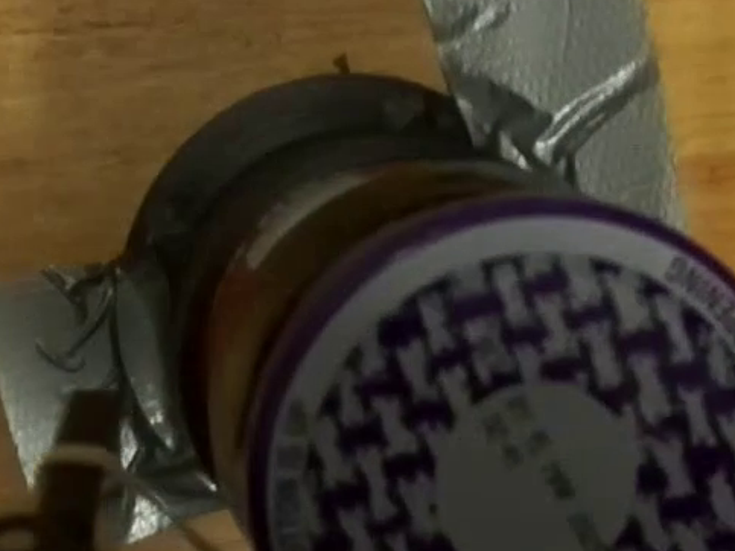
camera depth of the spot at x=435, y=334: 5.1 inches
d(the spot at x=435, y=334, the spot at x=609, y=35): 6.1 inches
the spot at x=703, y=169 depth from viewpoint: 10.8 inches
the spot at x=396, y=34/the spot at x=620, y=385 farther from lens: the spot at x=396, y=34
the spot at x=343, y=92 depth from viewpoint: 9.9 inches
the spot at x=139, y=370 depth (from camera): 10.1 inches
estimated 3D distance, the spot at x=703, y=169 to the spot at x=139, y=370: 5.5 inches
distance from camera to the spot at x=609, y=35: 10.5 inches
